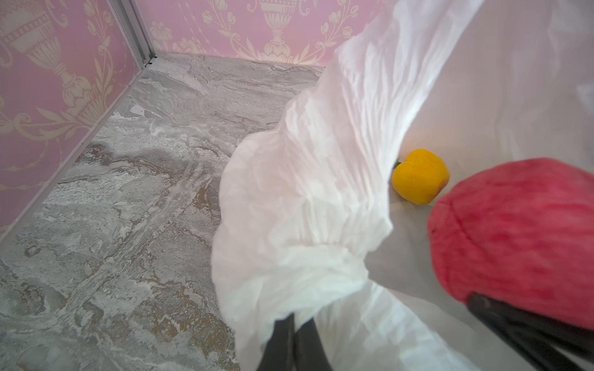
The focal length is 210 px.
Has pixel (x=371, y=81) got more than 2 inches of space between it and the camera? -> yes
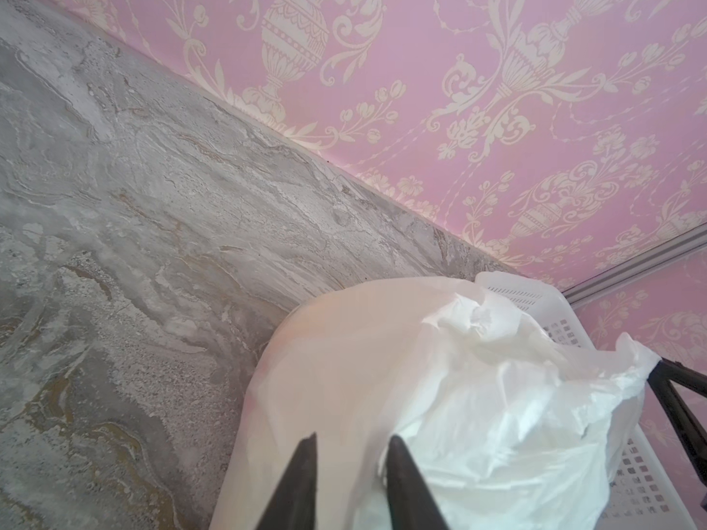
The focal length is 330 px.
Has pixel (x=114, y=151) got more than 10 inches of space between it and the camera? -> yes
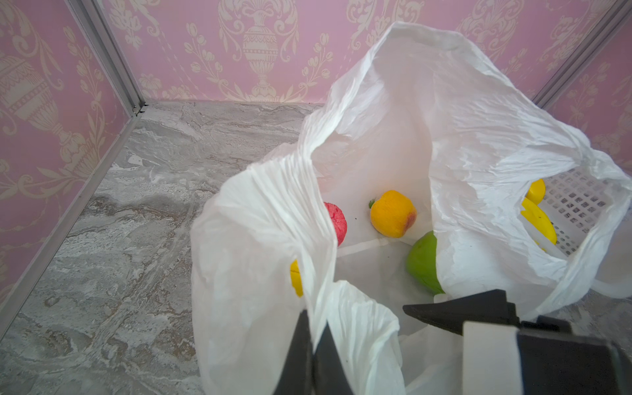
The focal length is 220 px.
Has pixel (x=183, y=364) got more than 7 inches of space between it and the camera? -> yes
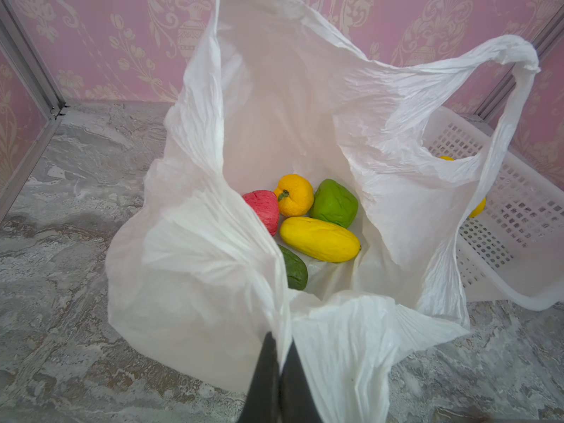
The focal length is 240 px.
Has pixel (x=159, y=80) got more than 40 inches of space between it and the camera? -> no
